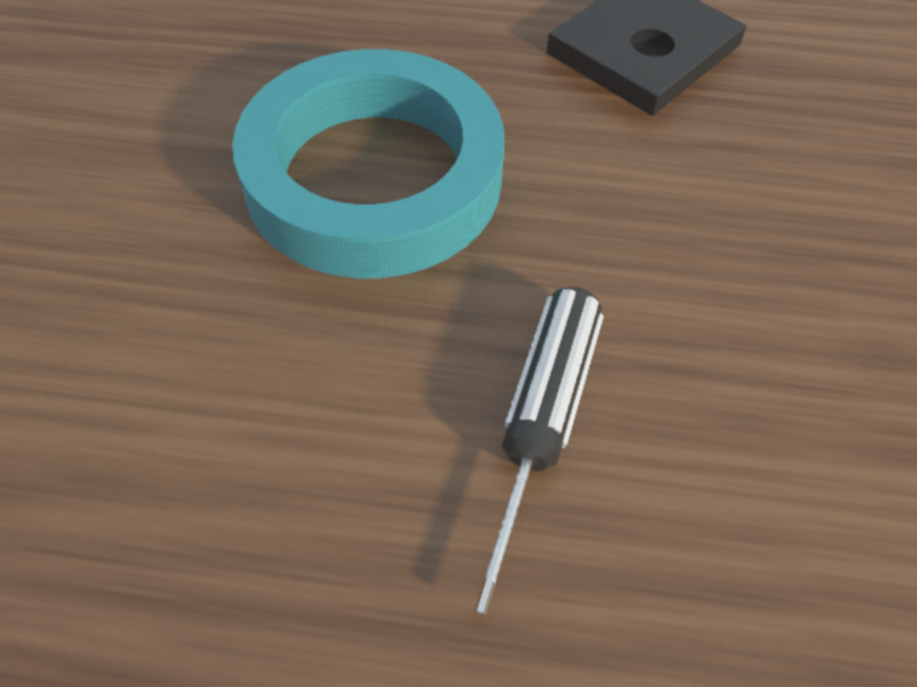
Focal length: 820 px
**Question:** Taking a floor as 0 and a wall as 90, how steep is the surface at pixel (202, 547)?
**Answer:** 0°

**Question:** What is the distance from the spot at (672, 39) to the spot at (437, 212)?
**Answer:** 16.5cm

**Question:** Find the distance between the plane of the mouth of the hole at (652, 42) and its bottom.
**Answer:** 0.7cm

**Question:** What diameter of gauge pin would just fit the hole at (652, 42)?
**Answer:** 2.1cm

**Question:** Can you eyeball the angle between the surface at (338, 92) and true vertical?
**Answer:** 0°

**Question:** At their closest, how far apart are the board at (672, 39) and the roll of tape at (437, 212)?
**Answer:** 6.1cm

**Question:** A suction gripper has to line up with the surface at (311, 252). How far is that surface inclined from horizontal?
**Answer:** 90°

